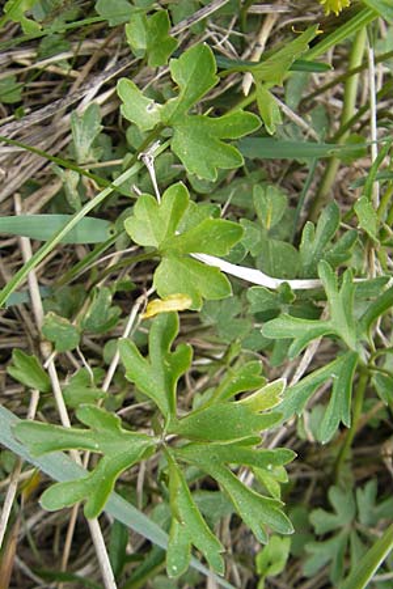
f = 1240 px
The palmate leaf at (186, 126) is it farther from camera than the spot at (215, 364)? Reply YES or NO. NO
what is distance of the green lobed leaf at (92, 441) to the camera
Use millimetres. Approximately 227 mm
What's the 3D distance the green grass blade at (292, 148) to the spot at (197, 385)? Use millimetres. Approximately 61 mm
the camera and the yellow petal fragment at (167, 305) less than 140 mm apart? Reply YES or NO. NO
